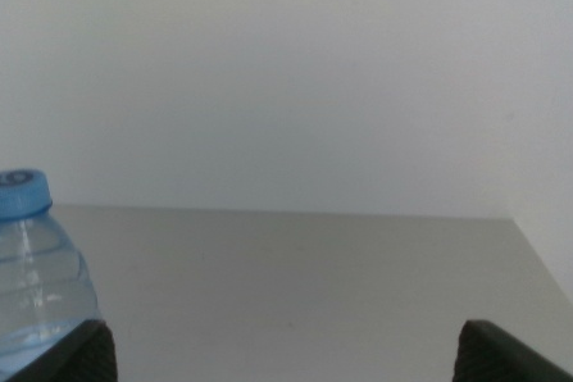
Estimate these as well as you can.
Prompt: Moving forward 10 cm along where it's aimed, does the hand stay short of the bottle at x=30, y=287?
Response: Yep.

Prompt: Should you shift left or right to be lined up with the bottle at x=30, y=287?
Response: Left.

